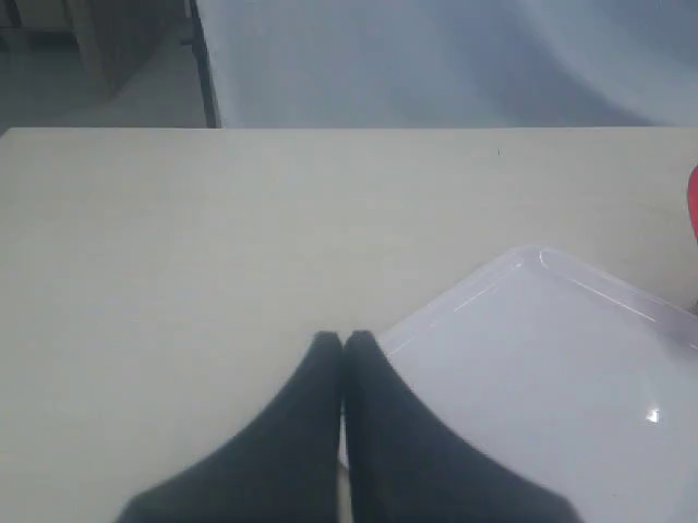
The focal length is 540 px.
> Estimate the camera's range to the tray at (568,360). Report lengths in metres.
around 0.355 m
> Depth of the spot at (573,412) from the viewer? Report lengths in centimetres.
around 31.9 cm
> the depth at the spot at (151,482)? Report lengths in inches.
around 11.2 in
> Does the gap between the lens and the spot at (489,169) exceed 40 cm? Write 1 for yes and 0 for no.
1
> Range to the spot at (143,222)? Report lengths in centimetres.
around 48.4 cm
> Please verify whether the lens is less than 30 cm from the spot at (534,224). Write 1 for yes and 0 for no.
0
